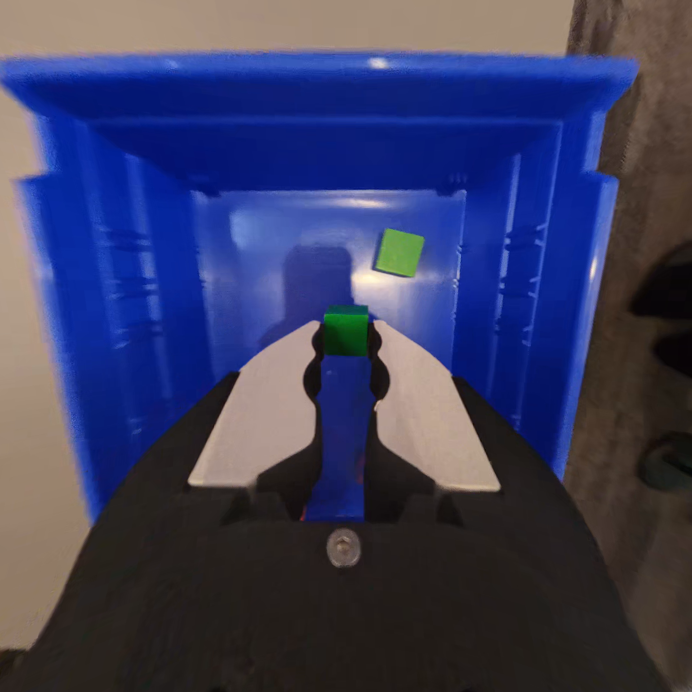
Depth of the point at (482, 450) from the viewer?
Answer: 71 mm
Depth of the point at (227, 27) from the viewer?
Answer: 177 mm
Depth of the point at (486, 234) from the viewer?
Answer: 174 mm
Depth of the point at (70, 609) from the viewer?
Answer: 45 mm
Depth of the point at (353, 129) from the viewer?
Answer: 128 mm
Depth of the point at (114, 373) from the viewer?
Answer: 139 mm
